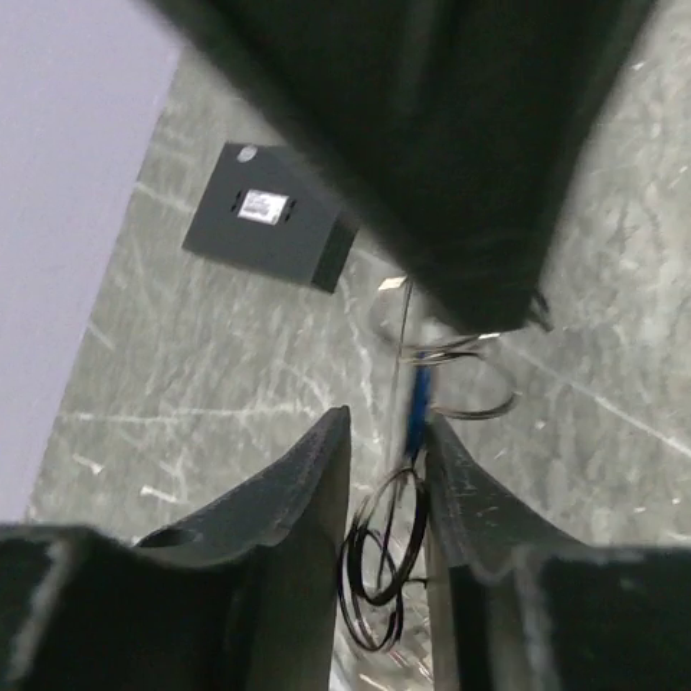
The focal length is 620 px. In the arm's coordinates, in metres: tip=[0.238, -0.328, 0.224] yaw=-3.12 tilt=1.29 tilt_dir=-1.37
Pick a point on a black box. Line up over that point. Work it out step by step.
Black box: pixel (271, 226)
Going straight down, the gripper lands at: (611, 507)
Offset right in the image ≈ -0.224 m
Offset up in the image ≈ 0.213 m
Image right, in the arm's axes = (cos(yaw), sin(yaw)) = (cos(-3.12), sin(-3.12)) = (-1.000, -0.022)
Image up, in the arm's axes = (-sin(yaw), cos(yaw)) = (0.022, -1.000)
Move = offset right · image right + offset up · image up = -0.224 · (-1.000, -0.022) + 0.213 · (0.022, -1.000) = (0.229, -0.208) m
Goal = tip + move = (0.238, -0.328) + (0.229, -0.208) = (0.467, -0.536) m
Distance to move = √(0.229² + (-0.208)²) = 0.309 m
Lined up to begin with (within 0.02 m)? 0.309 ≥ 0.02, so no
